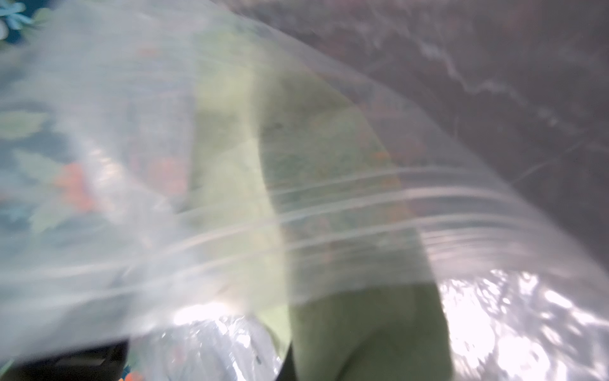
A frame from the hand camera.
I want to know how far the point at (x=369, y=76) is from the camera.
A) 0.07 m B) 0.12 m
B
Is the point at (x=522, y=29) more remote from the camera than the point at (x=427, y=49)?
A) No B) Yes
A
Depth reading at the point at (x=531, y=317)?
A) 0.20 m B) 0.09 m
B
